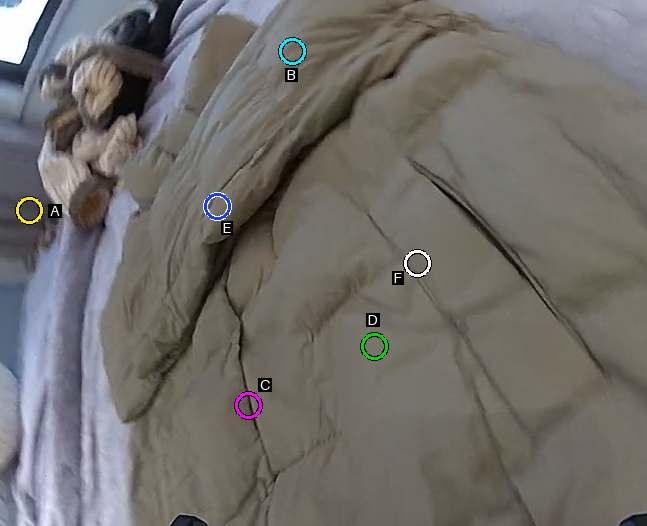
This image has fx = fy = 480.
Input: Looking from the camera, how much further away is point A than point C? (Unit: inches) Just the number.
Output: 64.7
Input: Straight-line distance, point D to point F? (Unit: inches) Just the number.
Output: 1.8
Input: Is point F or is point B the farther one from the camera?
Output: point B
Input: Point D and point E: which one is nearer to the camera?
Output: point D
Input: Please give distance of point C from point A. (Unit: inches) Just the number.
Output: 84.8
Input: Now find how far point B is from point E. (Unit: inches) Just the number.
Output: 4.6
